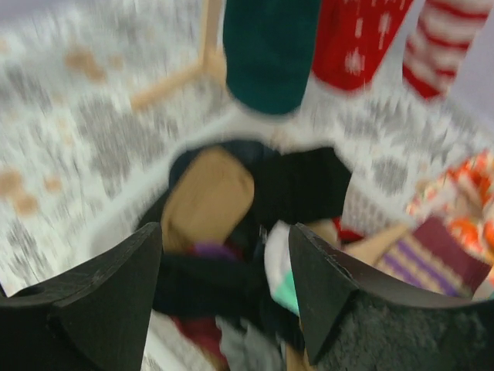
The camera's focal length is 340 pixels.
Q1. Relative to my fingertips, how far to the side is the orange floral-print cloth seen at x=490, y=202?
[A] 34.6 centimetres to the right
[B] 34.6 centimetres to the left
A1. [A] 34.6 centimetres to the right

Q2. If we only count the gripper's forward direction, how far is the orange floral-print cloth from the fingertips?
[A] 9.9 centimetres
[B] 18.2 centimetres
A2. [B] 18.2 centimetres

